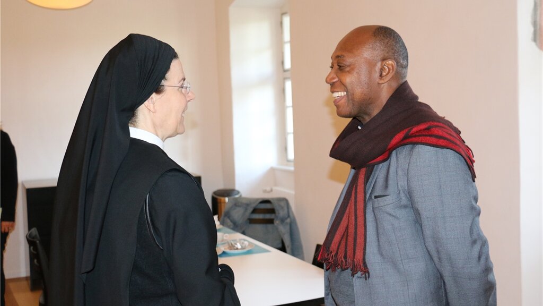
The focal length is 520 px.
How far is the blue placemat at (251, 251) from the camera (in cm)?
336.2
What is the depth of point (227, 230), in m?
4.125
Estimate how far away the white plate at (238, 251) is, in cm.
335.9
